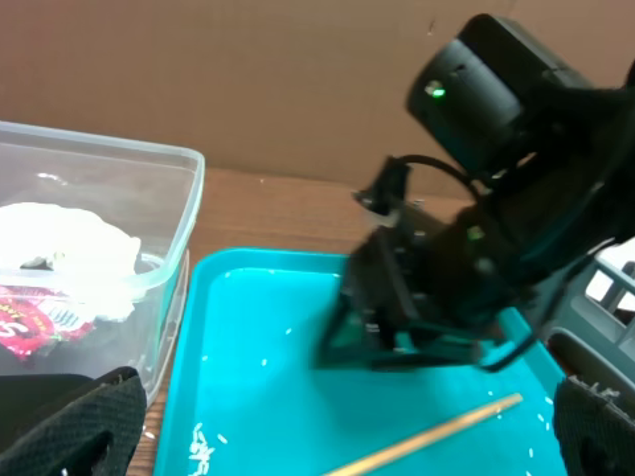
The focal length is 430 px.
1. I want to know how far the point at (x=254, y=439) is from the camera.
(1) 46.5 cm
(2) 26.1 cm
2
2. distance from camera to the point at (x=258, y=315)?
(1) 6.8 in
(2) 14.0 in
2
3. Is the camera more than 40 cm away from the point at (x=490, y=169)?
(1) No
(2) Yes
1
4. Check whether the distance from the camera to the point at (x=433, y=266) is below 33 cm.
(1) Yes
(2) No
1
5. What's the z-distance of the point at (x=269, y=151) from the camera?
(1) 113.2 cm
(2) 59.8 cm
2
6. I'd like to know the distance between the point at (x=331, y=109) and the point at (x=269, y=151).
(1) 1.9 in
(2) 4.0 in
2
